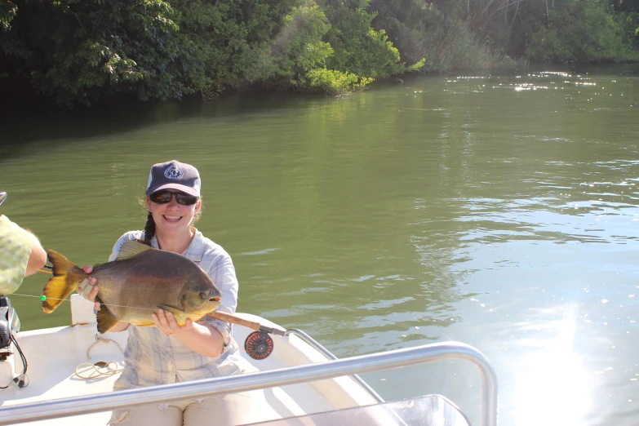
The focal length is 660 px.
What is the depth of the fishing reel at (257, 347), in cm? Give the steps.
Opposite edges: (244, 345), (273, 345)
Physical size ≈ 14.2 cm
Apparent size = 273 - 244 = 29 px
Distance = focal length · physical size / apparent size = 660 · 14.2 / 29 = 323.2 cm
